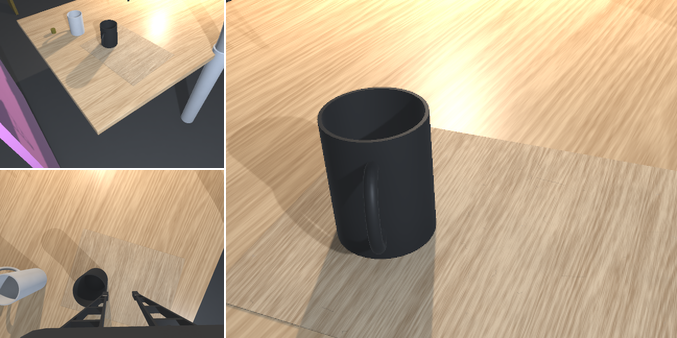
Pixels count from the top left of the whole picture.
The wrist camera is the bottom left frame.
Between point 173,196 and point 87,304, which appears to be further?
point 173,196

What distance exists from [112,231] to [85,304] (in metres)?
0.247

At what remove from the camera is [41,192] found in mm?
368

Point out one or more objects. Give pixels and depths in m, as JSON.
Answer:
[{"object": "mug", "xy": [90, 286], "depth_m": 0.364}]

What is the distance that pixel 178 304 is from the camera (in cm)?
37.5

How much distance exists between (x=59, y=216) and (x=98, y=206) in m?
0.143

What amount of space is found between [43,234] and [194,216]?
1.818 feet

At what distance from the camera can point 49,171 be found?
369 mm

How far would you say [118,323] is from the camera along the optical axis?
371 millimetres

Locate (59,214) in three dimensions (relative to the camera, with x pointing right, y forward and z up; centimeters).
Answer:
(-18.8, 36.9, 14.1)

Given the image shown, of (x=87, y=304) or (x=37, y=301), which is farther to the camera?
(x=37, y=301)

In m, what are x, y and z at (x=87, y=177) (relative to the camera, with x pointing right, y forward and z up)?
(-0.088, 0.371, 0.276)

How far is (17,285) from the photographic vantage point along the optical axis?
33.3cm

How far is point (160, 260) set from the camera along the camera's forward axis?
0.374 m

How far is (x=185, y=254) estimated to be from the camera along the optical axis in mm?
376

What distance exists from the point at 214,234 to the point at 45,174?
0.649 metres

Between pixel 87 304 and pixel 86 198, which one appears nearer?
pixel 87 304

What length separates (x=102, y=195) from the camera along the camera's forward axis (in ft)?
1.220
